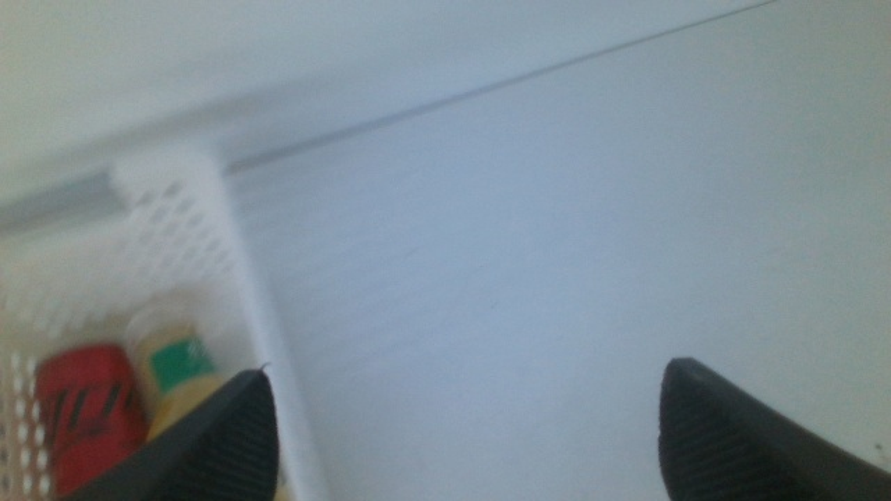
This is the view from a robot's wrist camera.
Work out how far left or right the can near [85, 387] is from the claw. left by 22.3 centimeters
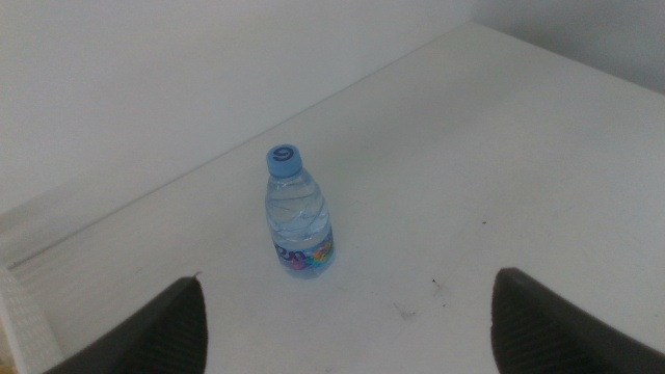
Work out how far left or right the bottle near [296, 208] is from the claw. left by 3.8 centimeters
